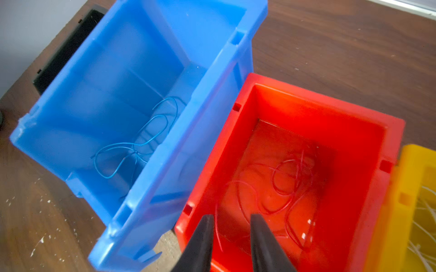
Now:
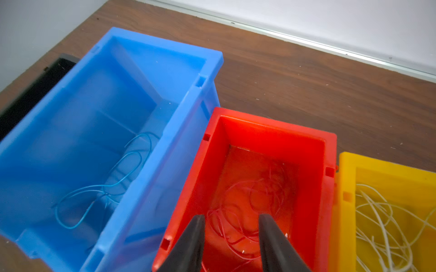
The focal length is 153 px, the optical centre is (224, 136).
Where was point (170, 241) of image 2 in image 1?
[193, 208]
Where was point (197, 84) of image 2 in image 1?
[233, 41]
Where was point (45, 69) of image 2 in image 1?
[80, 21]
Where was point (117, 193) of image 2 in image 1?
[145, 153]
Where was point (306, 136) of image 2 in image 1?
[361, 118]
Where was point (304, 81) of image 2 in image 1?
[362, 49]
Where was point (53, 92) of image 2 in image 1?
[85, 45]
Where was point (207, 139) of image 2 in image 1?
[237, 110]
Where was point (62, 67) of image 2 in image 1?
[94, 19]
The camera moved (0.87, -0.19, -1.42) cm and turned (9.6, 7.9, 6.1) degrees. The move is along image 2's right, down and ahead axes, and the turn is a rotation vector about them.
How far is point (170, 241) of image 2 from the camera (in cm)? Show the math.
Match in image 1: (193, 208)
Lens distortion: small, but non-square pixels can throw off triangulation
Estimated depth ~ 12.4 cm
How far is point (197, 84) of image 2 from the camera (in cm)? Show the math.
Match in image 1: (233, 41)
Lens distortion: small, but non-square pixels can throw off triangulation
Estimated depth ~ 14.1 cm
